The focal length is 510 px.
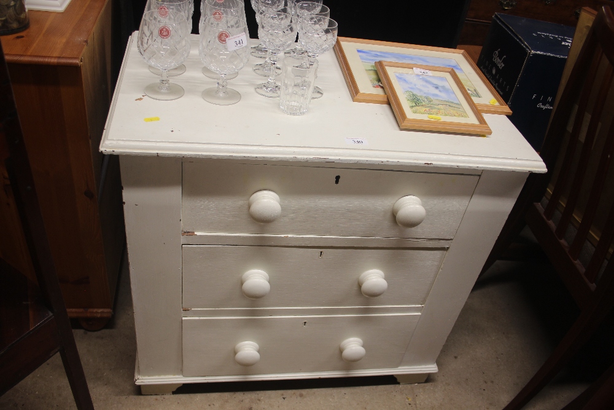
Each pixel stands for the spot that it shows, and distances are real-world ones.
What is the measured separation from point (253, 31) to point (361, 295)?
818 millimetres

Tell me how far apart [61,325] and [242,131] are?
17.6 inches

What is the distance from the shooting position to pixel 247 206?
0.92m

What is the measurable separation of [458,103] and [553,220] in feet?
1.56

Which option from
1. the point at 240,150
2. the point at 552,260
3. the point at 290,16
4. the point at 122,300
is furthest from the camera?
the point at 122,300

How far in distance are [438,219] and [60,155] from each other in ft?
2.52

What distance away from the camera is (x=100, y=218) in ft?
3.88

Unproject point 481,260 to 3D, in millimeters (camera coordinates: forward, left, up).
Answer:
(1088, -370, -117)

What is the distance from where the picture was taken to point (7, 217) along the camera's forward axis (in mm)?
1102

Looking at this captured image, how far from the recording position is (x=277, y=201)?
35.9 inches

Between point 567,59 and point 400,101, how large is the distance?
0.61 meters

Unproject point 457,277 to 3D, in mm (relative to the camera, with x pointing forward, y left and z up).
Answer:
(1115, -327, -157)

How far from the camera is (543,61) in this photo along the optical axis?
4.35ft

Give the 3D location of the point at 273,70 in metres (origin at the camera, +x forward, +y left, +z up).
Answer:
(1.04, 0.07, 0.27)

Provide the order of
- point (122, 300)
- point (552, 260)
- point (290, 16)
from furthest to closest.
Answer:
point (122, 300) > point (552, 260) > point (290, 16)

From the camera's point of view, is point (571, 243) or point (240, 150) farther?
point (571, 243)

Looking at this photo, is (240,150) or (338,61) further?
(338,61)

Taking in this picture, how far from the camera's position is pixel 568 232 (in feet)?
4.04

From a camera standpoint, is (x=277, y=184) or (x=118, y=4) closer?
(x=277, y=184)

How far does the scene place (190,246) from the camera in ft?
3.19

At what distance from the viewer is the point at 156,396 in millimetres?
1257

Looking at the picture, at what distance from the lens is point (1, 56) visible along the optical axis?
64 centimetres

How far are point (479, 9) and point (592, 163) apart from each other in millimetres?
915
